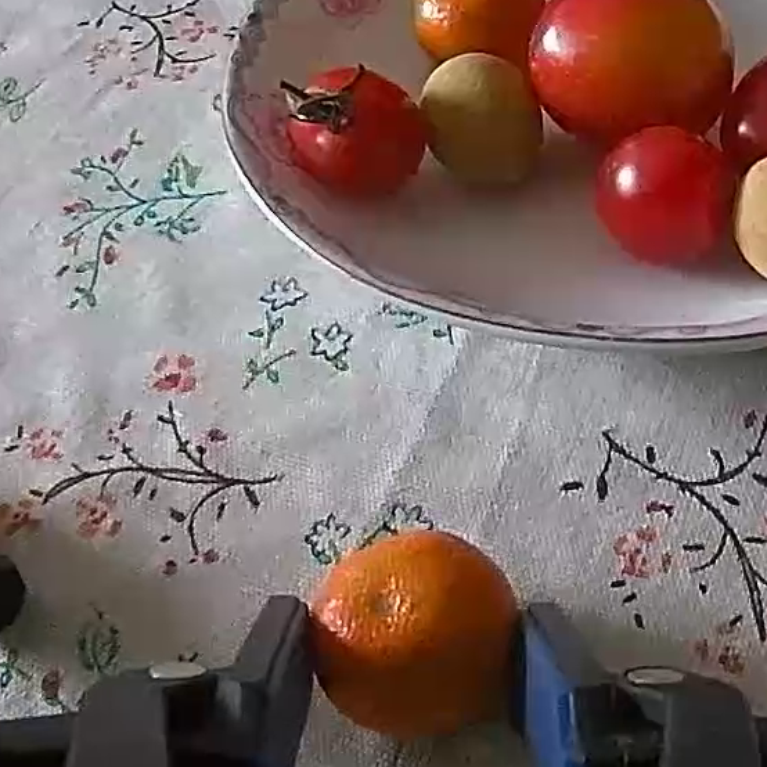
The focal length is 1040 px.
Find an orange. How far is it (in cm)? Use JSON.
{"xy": [416, 629], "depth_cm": 13.6}
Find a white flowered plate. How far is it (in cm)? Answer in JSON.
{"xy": [607, 332], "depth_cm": 16.3}
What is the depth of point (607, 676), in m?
0.108
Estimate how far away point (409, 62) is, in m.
0.251
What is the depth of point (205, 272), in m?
0.235
